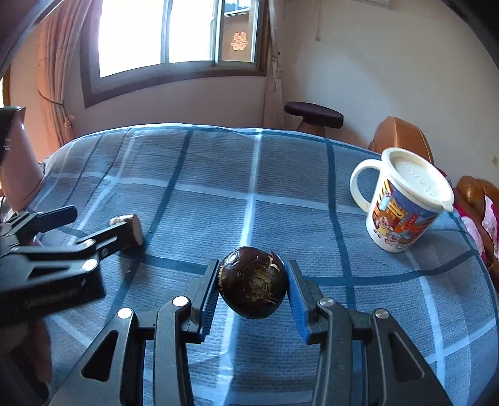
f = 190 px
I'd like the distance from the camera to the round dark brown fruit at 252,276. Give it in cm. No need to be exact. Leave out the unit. 10
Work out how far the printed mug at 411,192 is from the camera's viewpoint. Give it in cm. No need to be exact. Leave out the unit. 13
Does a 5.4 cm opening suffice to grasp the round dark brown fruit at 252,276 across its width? yep
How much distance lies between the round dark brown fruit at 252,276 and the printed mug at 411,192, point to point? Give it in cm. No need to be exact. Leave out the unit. 15
